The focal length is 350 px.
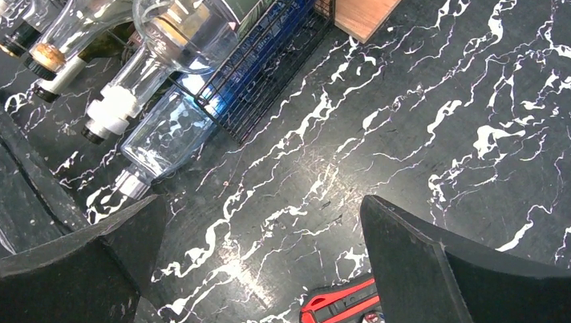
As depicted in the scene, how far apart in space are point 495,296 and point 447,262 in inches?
0.66

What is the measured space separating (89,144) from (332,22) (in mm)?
358

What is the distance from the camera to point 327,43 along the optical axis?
445 mm

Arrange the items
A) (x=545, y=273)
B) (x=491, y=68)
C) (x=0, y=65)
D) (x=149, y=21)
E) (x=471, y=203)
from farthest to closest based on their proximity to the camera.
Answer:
(x=0, y=65), (x=491, y=68), (x=471, y=203), (x=149, y=21), (x=545, y=273)

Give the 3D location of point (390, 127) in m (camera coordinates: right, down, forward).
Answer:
(0.123, -0.040, 0.417)

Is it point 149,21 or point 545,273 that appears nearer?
point 545,273

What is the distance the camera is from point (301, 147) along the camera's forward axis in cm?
42.3

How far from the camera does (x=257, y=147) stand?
42.9 cm

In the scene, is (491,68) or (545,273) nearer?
(545,273)

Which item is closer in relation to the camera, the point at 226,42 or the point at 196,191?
the point at 226,42

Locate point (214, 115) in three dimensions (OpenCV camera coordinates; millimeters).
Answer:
(-75, -49, 363)

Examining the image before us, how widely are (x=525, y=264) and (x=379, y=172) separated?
0.335 meters

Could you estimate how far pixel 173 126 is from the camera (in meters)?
0.364

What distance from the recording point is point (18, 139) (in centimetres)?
47.0

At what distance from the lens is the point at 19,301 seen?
0.059 metres

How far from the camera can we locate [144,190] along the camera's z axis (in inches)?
15.11

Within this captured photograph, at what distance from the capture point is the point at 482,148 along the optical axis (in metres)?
0.401

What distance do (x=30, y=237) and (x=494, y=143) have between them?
58.6 cm

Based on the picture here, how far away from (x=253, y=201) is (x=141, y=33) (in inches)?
8.75

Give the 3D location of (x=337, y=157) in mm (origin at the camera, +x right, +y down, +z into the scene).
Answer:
(61, -5, 416)

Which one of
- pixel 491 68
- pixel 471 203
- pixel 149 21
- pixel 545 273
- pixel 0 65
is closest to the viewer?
pixel 545 273

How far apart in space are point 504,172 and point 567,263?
0.107 m

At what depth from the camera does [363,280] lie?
378mm
